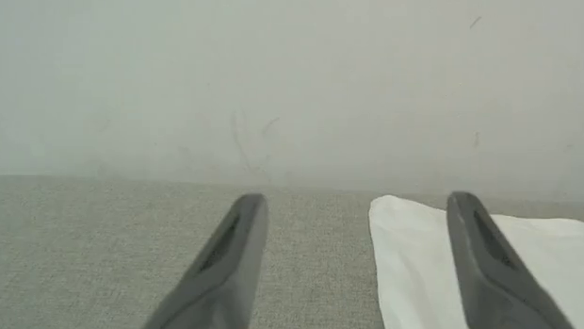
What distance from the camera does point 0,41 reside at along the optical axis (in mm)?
514

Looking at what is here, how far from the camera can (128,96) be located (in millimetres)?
536

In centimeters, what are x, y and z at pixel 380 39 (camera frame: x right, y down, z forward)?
(8.6, -12.4, 44.8)

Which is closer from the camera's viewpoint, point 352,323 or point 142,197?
point 352,323

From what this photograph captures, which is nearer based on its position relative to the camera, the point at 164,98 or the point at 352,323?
the point at 352,323

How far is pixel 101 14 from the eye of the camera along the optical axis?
48.0 cm

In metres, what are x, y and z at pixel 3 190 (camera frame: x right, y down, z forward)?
(-0.232, 0.021, 0.420)

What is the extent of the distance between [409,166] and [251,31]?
232mm

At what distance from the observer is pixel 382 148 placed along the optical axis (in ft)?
1.724

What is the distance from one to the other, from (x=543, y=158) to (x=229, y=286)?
517 mm

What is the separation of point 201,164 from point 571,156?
0.435m

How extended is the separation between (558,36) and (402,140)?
19.6 cm

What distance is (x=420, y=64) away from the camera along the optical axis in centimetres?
45.7

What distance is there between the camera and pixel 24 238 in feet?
1.169

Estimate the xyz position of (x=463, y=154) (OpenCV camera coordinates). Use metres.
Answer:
(0.197, -0.011, 0.513)

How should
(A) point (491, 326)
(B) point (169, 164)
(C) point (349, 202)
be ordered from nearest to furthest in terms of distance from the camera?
1. (A) point (491, 326)
2. (C) point (349, 202)
3. (B) point (169, 164)

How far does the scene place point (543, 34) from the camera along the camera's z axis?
1.369ft

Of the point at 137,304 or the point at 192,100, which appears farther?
the point at 192,100

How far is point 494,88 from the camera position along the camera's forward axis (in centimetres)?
45.9

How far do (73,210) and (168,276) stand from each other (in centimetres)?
12.0

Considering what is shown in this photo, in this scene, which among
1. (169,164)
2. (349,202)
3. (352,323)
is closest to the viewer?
(352,323)

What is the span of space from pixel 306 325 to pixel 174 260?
105 mm

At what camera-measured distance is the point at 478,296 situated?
7.5 centimetres
